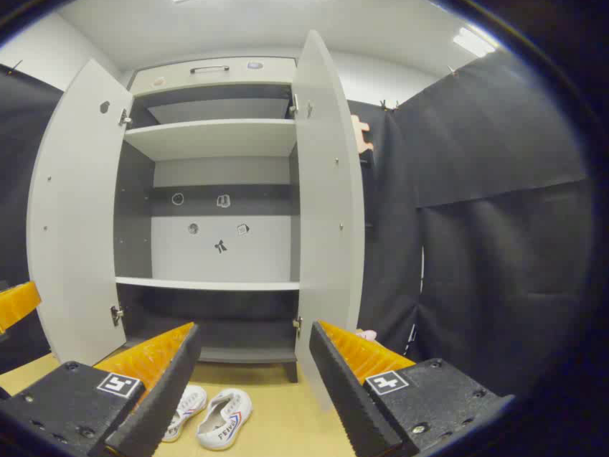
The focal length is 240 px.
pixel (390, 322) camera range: 112.8 centimetres.
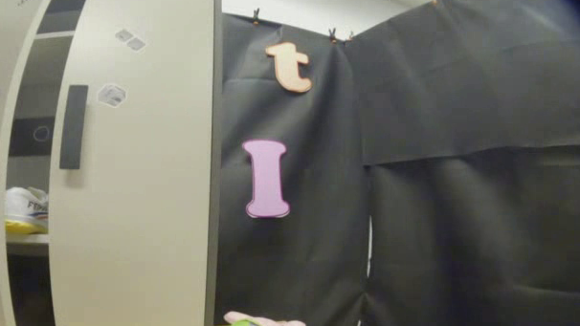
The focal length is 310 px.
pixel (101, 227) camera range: 36.5 centimetres.
